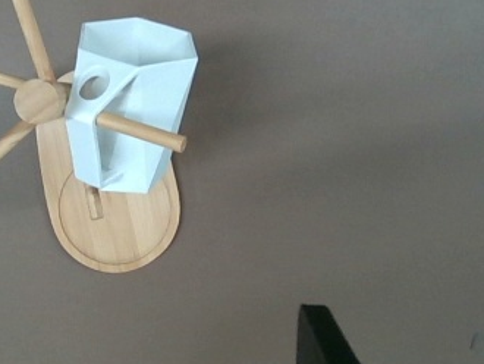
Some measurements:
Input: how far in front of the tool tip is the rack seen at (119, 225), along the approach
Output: Depth-wise, along the approach, the rack seen at (119, 225) lies in front of the fingers by 43.1 centimeters.
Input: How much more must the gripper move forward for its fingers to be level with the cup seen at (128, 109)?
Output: The approach-axis offset between the TCP and the cup seen at (128, 109) is 19.3 centimeters.
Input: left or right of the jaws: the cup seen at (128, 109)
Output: With respect to the fingers, the cup seen at (128, 109) is located on the left.
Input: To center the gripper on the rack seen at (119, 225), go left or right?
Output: Relative to the end effector, the rack seen at (119, 225) falls on the left.
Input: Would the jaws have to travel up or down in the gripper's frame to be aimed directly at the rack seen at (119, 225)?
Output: In the gripper frame, the vertical direction toward the rack seen at (119, 225) is down.
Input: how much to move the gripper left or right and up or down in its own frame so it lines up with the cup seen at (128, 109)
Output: The alignment correction needed for the cup seen at (128, 109) in the gripper's frame is 1.3 centimeters to the left and 5.4 centimeters up.
